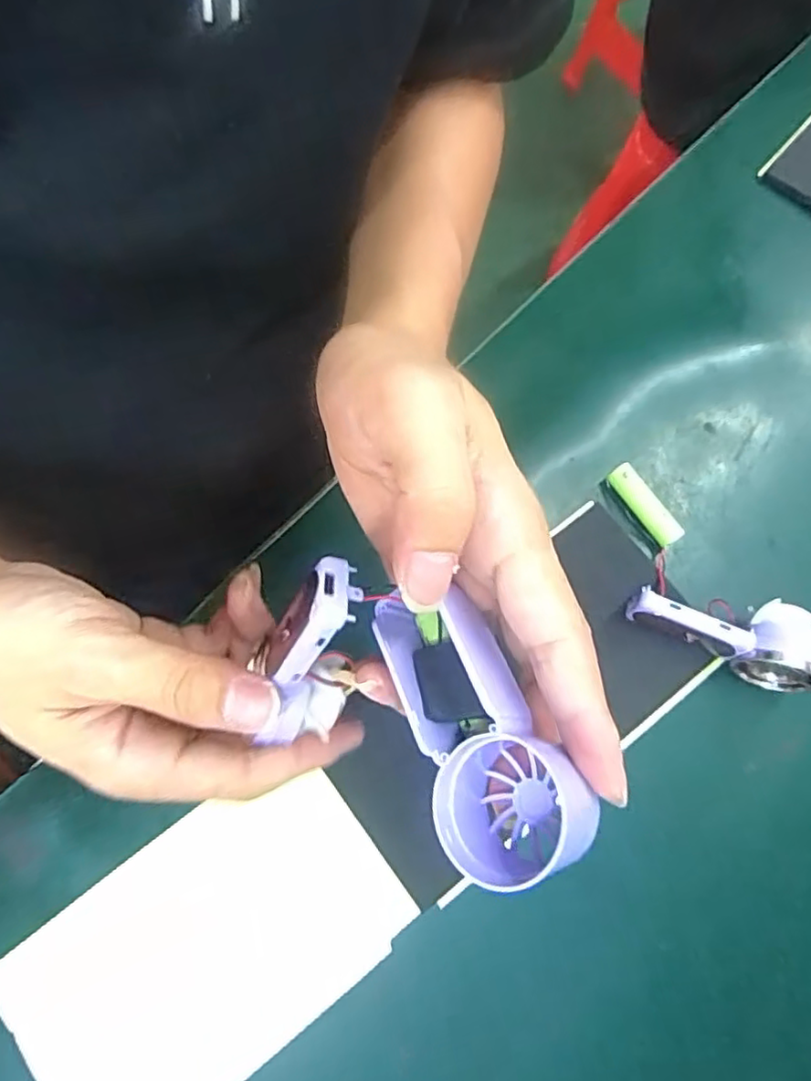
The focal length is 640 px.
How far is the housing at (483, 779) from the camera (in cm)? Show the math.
Opposite edges: (380, 599), (554, 875)
True size ~ 10.1 cm
Apparent size = sqrt((554 - 380)**2 + (875 - 599)**2) = 326 px
Distance = focal length * true size / apparent size = 640 * 10.1 / 326 = 19.8 cm
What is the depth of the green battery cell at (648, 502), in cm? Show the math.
Opposite edges: (613, 469), (675, 543)
True size ~ 5.3 cm
Apparent size = sqrt((675 - 613)**2 + (543 - 469)**2) = 97 px
Distance = focal length * true size / apparent size = 640 * 5.3 / 97 = 35.0 cm
